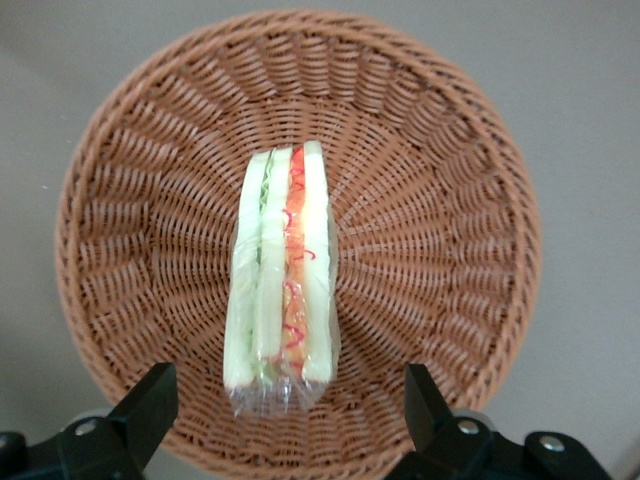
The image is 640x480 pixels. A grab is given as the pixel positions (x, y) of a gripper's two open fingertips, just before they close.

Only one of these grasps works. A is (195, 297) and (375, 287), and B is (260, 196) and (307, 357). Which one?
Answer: A

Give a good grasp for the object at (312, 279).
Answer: [[213, 266], [355, 254]]

